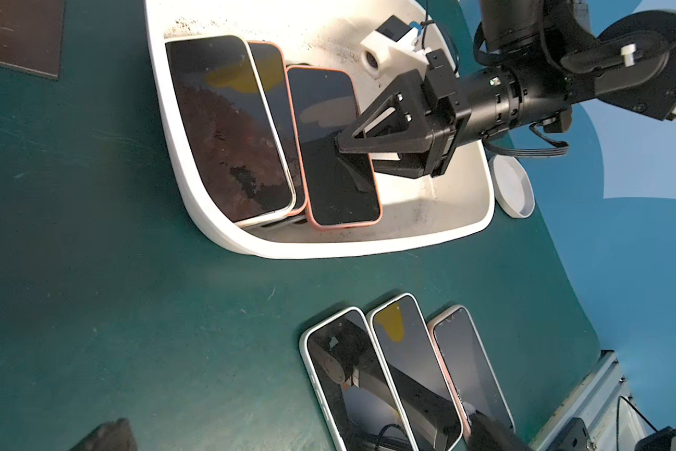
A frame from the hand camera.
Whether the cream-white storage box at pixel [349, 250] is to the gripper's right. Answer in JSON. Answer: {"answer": true}
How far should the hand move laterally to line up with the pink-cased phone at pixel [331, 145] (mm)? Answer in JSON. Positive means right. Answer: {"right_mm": 27}
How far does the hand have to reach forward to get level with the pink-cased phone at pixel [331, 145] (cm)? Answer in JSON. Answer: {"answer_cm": 25.6}
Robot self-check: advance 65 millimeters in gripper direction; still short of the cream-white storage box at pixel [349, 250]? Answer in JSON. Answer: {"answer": true}
